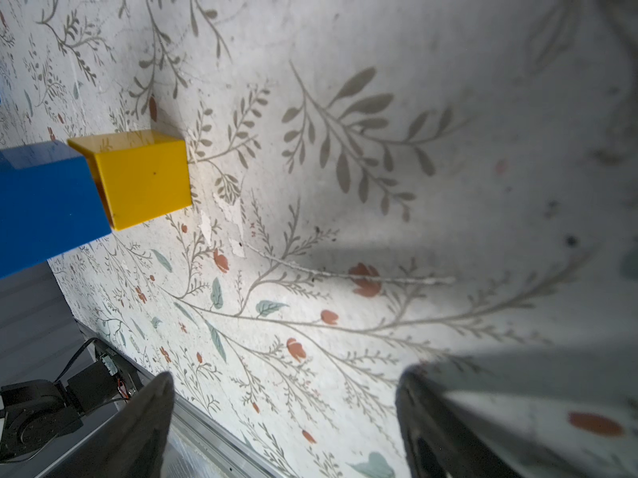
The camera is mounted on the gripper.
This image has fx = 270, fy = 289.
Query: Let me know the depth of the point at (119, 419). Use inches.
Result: approx. 2.6 inches
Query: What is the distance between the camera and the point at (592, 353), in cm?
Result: approx. 6.8 centimeters
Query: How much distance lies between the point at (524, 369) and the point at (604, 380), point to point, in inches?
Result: approx. 0.5 inches
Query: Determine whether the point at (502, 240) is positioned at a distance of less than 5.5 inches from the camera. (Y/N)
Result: Y
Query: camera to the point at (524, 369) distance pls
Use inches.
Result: approx. 3.0 inches
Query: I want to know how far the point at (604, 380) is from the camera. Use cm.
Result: approx. 6.9 centimeters
